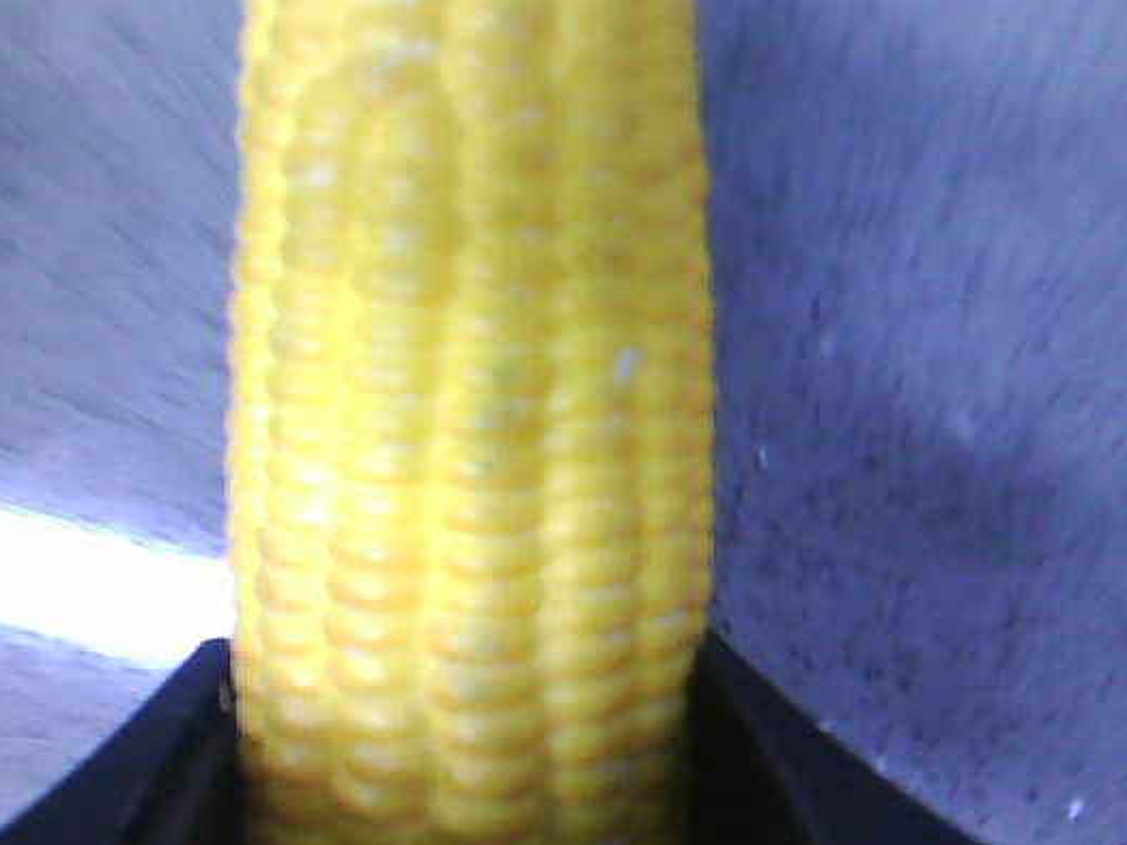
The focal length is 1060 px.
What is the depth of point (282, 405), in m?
0.089
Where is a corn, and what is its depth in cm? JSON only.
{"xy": [472, 353], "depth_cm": 8.3}
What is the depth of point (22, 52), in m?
0.229
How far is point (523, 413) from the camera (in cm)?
8.3
